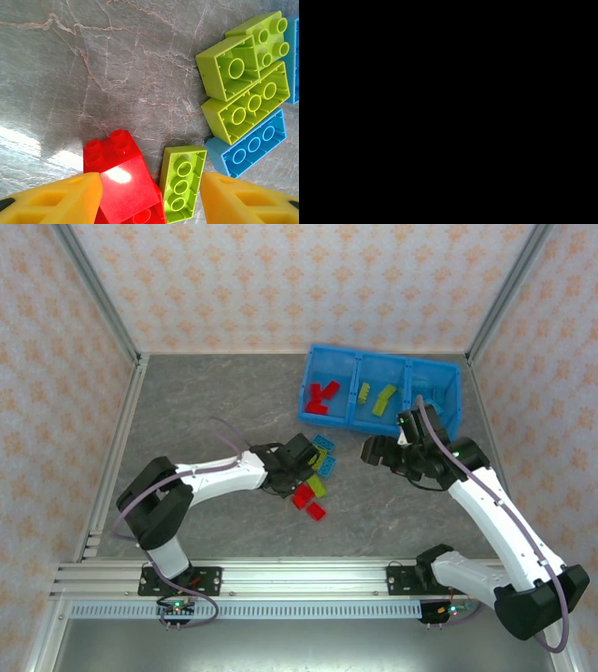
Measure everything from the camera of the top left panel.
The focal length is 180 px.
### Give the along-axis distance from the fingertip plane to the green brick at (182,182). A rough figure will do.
0.04 meters.

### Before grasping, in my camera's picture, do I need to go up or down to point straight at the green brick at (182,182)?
Down.

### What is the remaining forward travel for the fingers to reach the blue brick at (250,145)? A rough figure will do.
0.05 meters.

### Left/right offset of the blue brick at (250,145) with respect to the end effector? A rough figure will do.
Right by 0.08 meters.

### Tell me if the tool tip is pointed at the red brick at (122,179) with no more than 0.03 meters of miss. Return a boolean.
True

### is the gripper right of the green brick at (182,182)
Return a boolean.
False

